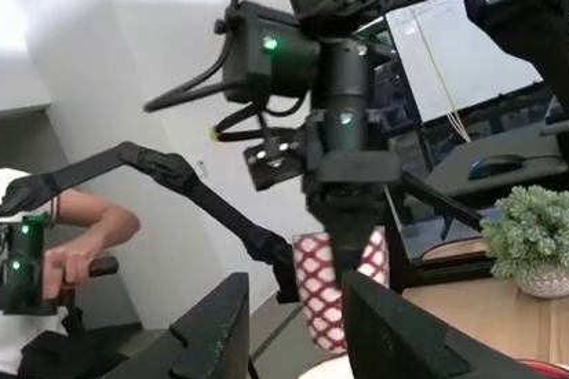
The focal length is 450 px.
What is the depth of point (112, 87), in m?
3.28
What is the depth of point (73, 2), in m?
3.19
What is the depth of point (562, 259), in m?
0.52
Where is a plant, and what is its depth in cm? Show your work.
Location: (553, 232)
Edges: (544, 189), (550, 268)
Size in the image = sqrt((550 - 544)^2 + (268 - 189)^2) = 79 px
Actual size: about 10.1 cm
Distance from the camera = focal length * actual size / size in the image = 450 * 10.1 / 79 = 57.5 cm
